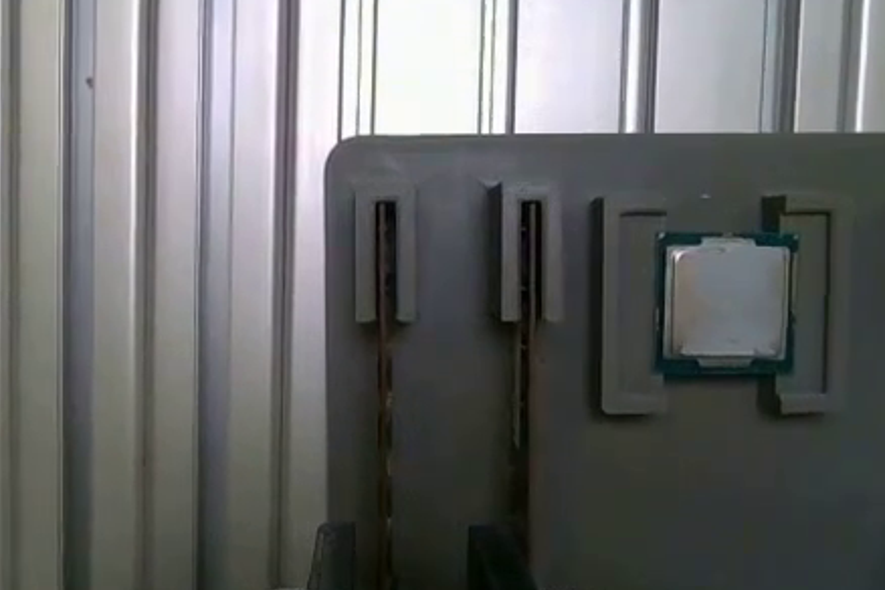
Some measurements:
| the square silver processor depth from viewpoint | 8 in. |
